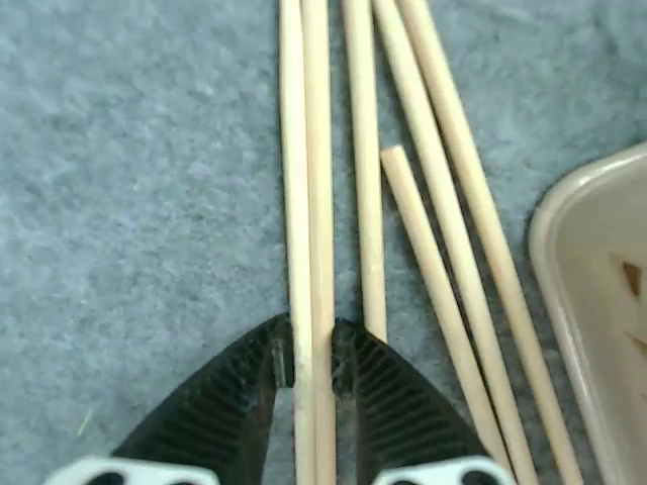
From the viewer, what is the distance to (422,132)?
4.20 inches

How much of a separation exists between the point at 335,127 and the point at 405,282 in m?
0.04

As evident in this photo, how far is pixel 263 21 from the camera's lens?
102mm

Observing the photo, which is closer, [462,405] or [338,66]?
[338,66]

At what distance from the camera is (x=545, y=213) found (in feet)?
0.37

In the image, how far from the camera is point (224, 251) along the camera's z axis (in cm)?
11.4

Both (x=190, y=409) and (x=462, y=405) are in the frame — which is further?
(x=462, y=405)

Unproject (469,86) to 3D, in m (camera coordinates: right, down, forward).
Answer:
(0.031, -0.037, 0.107)

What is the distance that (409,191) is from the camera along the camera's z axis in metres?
0.11

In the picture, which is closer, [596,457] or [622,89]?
[622,89]

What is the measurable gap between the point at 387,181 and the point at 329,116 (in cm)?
2.1

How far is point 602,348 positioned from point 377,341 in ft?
0.17

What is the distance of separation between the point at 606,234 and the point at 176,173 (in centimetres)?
9.6

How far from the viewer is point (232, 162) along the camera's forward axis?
0.11m

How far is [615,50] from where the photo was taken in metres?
0.11

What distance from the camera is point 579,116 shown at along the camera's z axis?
0.11 m

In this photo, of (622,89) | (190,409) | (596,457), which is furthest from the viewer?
(596,457)

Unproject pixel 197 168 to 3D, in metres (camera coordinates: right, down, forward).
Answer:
(-0.033, -0.018, 0.109)

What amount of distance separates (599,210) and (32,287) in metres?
0.14

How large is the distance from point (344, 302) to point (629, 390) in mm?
67

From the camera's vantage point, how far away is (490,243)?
11.5 cm

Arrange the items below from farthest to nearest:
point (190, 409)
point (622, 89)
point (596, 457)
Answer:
point (596, 457) > point (622, 89) > point (190, 409)

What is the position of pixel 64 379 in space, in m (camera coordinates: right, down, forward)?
(-0.071, 0.036, 0.120)
